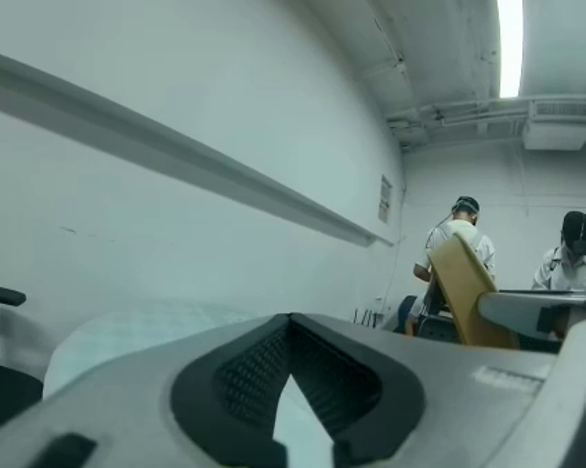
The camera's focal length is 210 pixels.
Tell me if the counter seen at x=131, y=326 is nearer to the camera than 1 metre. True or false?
true
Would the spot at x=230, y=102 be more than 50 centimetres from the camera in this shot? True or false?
true
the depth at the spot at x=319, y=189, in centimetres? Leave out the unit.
159.0
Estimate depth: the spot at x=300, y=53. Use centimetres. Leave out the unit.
128.8
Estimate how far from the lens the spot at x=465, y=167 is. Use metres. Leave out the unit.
2.526
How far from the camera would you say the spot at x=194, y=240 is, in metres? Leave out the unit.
1.059
